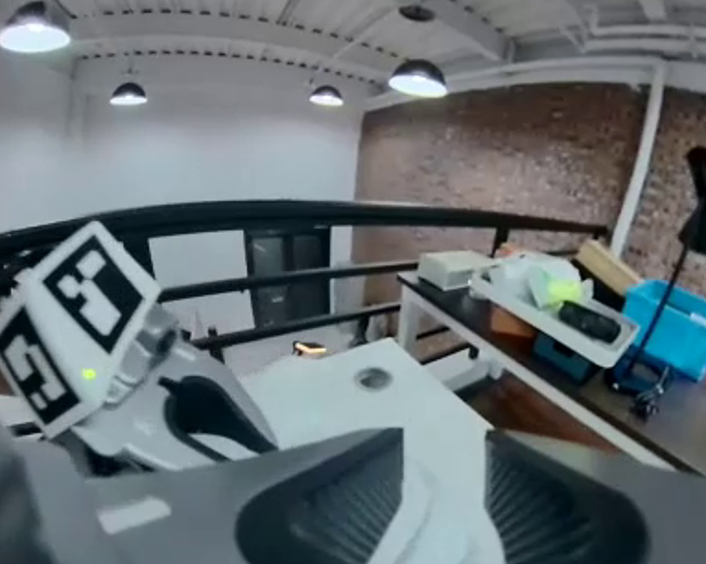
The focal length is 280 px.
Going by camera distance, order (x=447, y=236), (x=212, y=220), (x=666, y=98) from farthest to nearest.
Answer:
(x=447, y=236) > (x=666, y=98) > (x=212, y=220)

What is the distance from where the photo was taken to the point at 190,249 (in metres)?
5.59

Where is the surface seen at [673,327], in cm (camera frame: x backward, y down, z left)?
(-38.7, 10.5, -77.9)

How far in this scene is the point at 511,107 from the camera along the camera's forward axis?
102.66 inches

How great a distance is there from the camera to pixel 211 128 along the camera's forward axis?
4.94 meters

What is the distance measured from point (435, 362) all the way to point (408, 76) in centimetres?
227.2

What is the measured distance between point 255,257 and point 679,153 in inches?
287.74

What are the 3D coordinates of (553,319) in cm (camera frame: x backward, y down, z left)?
(-47.8, 7.8, -41.7)

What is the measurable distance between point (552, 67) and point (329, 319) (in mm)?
3232

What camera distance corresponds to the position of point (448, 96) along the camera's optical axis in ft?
11.63

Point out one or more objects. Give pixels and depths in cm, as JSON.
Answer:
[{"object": "white tray", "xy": [529, 310], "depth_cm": 48.9}, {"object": "dark desk", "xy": [688, 419], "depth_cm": 24.4}, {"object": "blue bin", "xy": [670, 321], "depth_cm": 39.7}]

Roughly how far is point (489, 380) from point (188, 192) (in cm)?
596.3

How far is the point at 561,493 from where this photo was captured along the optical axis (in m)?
0.05

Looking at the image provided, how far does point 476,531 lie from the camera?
208 millimetres

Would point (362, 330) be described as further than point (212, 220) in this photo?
Yes

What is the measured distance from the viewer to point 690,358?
344 millimetres

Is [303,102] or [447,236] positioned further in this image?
[303,102]

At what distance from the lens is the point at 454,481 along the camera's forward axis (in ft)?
0.88
